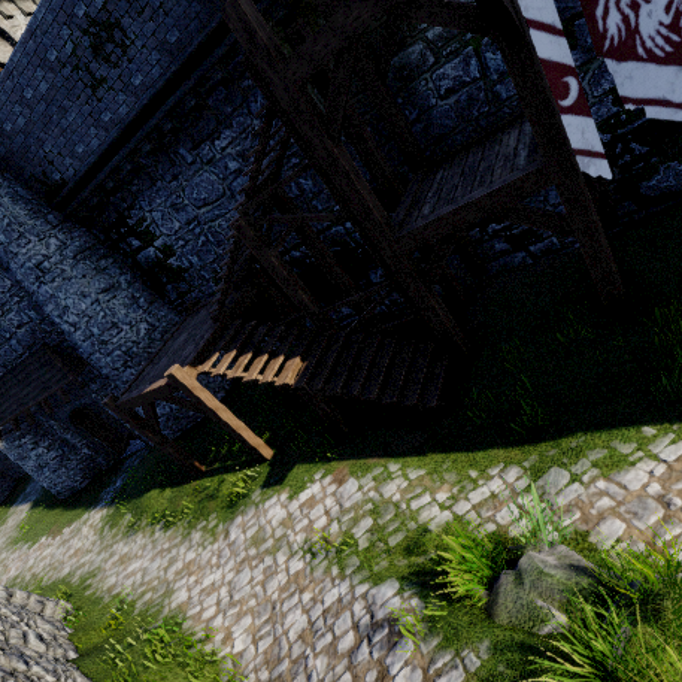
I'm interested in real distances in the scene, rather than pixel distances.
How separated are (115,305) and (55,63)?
617 cm

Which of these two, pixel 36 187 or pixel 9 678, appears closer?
pixel 9 678

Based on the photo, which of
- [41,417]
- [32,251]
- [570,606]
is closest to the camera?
[570,606]

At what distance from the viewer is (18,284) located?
15448 mm

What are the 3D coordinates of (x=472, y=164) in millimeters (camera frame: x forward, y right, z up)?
(9291, 2489, 3229)

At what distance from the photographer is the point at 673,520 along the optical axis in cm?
497

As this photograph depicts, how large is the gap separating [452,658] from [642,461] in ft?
11.1

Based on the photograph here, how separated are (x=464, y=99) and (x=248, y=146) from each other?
530cm

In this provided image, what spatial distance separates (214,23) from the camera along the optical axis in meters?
10.4

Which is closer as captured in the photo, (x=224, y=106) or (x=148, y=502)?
(x=224, y=106)

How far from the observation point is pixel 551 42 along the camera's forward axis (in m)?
4.82

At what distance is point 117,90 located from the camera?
12130 millimetres

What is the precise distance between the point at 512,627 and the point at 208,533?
27.9ft

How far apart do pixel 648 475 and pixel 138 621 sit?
33.2 ft

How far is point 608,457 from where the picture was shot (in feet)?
19.9

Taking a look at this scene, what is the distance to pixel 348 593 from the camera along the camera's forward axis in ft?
22.0

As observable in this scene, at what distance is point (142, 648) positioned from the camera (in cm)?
847

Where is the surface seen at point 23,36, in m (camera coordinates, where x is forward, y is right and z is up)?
(12.04, -7.17, 6.78)

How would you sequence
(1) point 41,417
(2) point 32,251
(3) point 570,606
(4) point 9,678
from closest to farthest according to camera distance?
(3) point 570,606 → (4) point 9,678 → (2) point 32,251 → (1) point 41,417

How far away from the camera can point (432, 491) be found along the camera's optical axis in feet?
25.1

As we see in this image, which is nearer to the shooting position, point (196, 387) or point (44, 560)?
point (196, 387)

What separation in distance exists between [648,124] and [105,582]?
54.3ft

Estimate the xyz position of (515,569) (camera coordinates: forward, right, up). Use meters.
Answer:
(4.99, 1.96, -2.56)
